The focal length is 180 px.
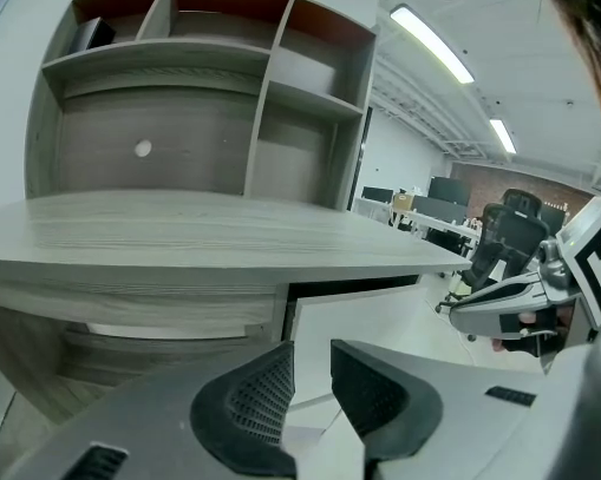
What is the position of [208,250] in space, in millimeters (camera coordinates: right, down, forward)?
(-58, 6, 106)

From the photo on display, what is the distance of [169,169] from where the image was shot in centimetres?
40.9

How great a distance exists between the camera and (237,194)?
1.530 feet

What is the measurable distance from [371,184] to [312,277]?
3924mm

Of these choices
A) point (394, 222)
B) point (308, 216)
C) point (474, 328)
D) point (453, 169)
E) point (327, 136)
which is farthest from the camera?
point (453, 169)

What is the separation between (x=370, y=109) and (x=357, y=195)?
179.1 centimetres

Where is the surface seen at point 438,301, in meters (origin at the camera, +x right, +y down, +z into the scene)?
(1.372, 0.594, 1.412)

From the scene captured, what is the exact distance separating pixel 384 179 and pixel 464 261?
3948mm

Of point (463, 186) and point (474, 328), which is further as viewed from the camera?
point (463, 186)

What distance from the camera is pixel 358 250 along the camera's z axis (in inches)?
6.21

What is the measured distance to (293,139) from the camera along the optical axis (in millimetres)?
488

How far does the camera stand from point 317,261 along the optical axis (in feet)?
0.387

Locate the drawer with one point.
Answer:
(364, 317)

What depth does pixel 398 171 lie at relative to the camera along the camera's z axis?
141.58 inches

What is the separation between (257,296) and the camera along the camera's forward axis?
150 mm

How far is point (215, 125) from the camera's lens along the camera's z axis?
0.411m

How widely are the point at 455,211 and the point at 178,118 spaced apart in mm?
2491

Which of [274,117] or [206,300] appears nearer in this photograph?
[206,300]
